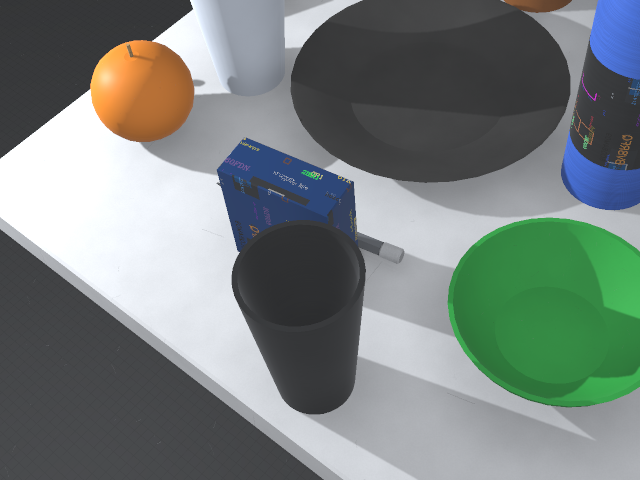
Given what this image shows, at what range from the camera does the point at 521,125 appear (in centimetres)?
61.1

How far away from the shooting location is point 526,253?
540 mm

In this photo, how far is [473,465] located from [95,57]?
1335 mm

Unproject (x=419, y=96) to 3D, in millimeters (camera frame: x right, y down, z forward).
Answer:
(73, -105, 646)

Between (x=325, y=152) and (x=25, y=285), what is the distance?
852 mm

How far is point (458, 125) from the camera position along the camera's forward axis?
2.054 feet

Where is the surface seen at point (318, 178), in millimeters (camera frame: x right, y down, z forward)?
(-1, -35, 503)

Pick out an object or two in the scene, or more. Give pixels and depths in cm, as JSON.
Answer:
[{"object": "cup", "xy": [304, 293], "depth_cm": 49.2}, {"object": "plate", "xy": [430, 87], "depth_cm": 65.0}]

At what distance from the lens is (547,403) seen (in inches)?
18.21

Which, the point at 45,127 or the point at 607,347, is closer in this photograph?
the point at 607,347

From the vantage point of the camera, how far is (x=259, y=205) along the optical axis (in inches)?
20.39

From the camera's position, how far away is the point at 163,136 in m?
0.625

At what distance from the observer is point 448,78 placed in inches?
25.77

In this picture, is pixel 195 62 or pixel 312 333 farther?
pixel 195 62

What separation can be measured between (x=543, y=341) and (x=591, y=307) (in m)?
0.039

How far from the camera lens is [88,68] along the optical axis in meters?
1.616

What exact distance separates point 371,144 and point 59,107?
3.544 ft

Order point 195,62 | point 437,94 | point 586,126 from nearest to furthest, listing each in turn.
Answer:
point 586,126, point 437,94, point 195,62
